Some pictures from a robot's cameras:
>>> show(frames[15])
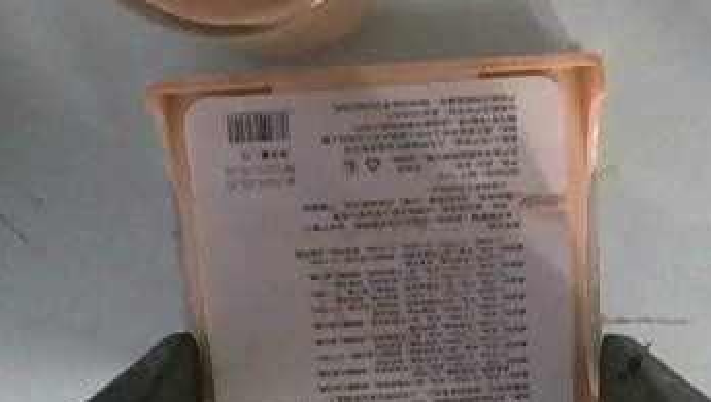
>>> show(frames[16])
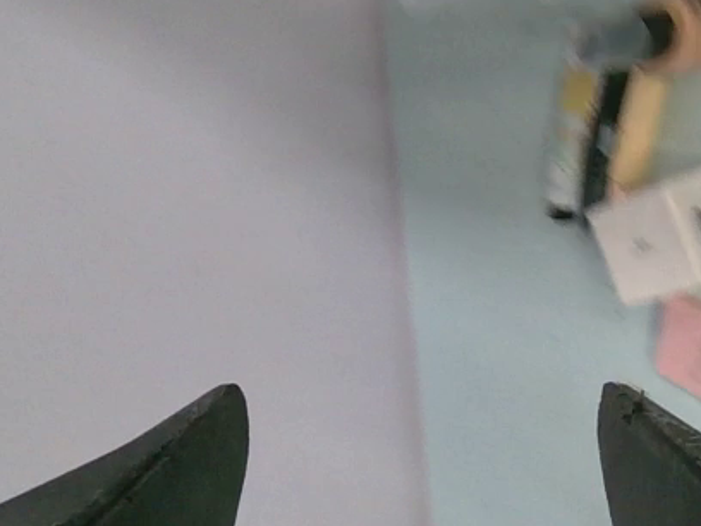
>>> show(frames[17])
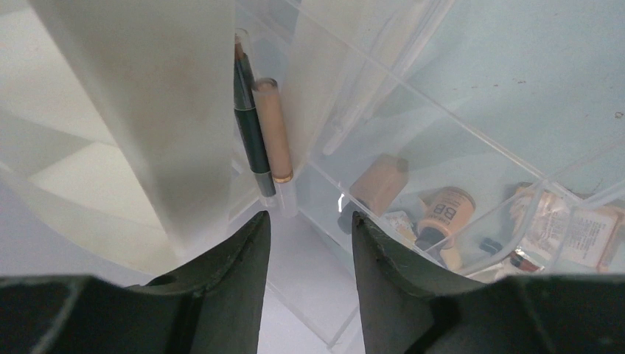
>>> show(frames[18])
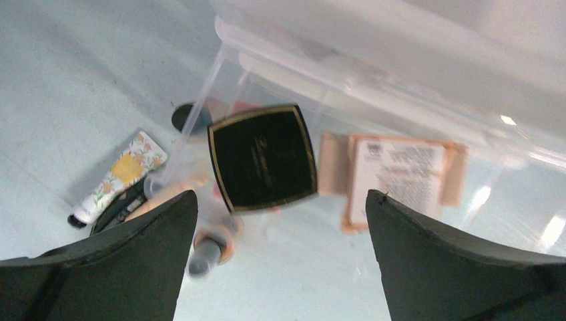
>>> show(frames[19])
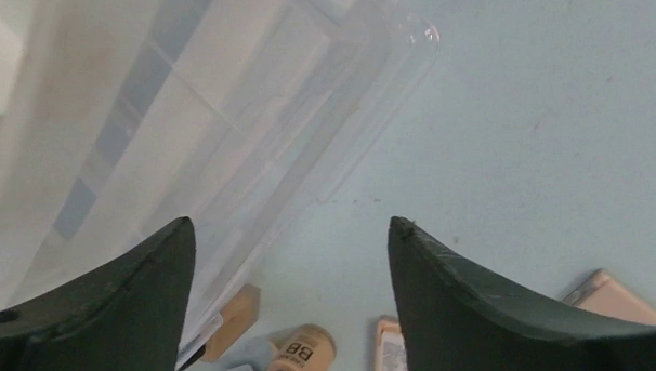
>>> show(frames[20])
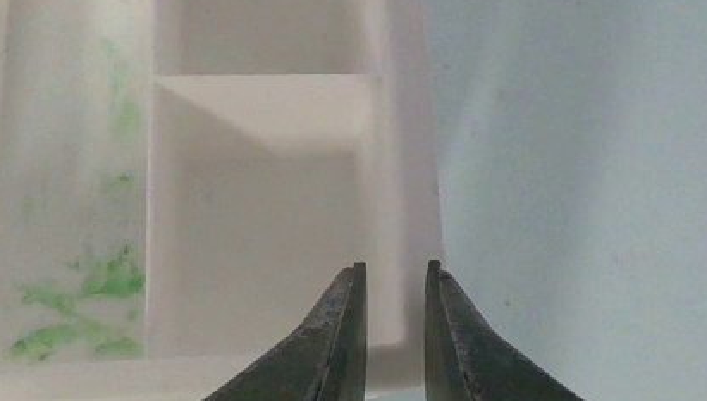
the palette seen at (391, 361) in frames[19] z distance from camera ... 33.9 centimetres
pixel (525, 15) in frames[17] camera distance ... 19.2 centimetres
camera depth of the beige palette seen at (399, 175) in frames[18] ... 19.4 centimetres
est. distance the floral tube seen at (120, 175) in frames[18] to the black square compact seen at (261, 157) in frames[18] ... 17.5 centimetres
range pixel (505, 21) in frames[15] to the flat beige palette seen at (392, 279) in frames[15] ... 4.7 centimetres
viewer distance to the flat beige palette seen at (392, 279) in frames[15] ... 13.5 centimetres
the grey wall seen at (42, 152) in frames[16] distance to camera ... 51.8 centimetres
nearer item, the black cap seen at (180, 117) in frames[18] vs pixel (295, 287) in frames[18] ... the black cap seen at (180, 117) in frames[18]
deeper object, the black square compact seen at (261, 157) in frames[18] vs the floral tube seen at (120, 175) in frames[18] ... the floral tube
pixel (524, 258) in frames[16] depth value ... 51.6 centimetres
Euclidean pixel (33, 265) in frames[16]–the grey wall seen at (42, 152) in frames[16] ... 7.8 centimetres
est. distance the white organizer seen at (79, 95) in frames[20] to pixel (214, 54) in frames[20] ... 4.1 centimetres
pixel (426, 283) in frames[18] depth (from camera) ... 8.6 centimetres
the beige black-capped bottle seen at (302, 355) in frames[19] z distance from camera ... 33.6 centimetres
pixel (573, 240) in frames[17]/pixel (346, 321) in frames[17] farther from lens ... pixel (346, 321) in frames[17]
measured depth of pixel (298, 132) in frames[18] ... 18.5 centimetres
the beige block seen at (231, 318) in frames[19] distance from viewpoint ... 34.9 centimetres
